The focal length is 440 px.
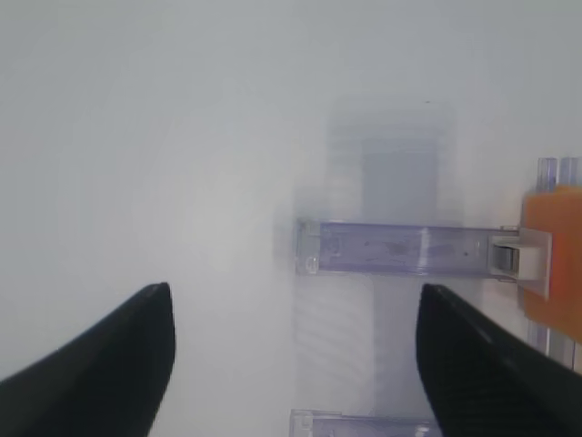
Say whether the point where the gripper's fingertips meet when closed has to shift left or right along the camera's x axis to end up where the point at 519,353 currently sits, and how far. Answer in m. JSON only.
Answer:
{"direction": "right", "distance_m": 0.041}

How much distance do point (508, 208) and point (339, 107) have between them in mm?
135

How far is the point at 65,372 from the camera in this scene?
75 mm

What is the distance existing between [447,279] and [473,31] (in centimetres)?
17.0

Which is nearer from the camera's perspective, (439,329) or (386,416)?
(439,329)

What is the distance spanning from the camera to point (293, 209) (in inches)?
12.37

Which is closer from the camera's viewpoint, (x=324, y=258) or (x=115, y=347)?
(x=115, y=347)

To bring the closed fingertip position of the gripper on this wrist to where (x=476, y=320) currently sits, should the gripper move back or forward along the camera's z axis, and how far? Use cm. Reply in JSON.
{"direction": "back", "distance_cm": 2.6}

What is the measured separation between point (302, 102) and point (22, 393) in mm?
266

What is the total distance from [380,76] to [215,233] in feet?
0.52

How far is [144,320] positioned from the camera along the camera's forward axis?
9.8 cm

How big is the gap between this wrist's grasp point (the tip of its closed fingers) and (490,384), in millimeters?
54

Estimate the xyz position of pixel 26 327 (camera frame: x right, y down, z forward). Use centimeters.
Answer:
(-19.1, 9.3, 32.4)

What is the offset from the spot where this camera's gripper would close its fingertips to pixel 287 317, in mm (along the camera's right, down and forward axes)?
(-4, 56, 196)

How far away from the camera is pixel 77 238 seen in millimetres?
321

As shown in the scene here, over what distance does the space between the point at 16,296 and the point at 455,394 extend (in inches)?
12.87

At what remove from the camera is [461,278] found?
311 millimetres

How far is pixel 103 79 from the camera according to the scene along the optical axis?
1.043ft

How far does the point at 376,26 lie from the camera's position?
0.31 meters

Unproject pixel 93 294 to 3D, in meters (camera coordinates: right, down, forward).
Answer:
(-0.142, 0.069, 0.322)

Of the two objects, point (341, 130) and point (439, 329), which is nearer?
point (439, 329)

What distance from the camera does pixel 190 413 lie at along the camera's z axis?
0.32 m

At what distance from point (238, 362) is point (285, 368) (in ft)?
0.11

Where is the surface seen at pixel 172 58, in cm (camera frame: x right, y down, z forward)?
(-8.4, -9.8, 31.5)

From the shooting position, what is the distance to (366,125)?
0.31 meters
